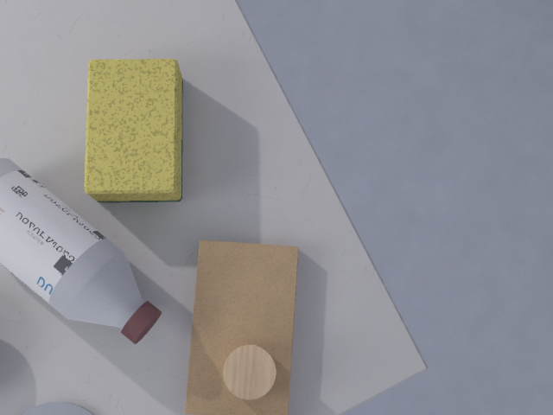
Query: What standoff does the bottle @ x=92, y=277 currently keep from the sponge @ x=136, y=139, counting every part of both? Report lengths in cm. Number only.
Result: 1.6
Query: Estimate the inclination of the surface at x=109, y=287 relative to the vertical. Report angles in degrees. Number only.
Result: 57
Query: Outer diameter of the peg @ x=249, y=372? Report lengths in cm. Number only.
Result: 3.9
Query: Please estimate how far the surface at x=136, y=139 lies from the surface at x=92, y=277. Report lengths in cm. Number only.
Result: 11.1
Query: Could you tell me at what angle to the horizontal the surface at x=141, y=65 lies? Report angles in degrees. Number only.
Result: 2
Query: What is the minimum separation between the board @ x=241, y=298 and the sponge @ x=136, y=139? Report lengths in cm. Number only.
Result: 3.7
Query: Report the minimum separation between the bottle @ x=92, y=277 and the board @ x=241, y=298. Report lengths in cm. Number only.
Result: 2.5
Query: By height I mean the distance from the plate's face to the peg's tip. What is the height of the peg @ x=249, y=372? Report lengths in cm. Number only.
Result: 1.8
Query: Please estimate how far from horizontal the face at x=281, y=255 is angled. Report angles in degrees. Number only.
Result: 0
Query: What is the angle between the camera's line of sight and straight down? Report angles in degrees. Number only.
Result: 10
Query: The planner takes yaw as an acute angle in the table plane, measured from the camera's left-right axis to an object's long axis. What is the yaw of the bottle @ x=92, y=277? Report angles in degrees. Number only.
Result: 38
